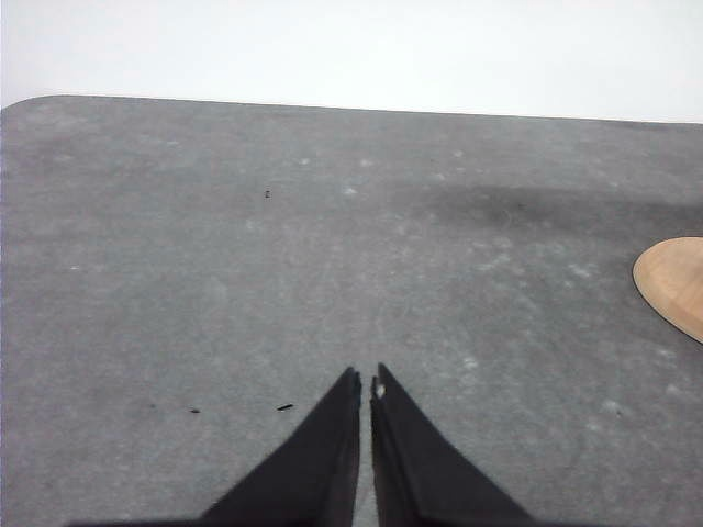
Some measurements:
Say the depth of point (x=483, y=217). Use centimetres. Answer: 44.6 cm
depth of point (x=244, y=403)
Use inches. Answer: 10.0 in
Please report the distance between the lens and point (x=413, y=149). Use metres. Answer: 0.580 m
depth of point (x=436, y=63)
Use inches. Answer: 26.2 in
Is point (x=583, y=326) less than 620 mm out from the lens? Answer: yes
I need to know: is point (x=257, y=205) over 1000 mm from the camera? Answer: no
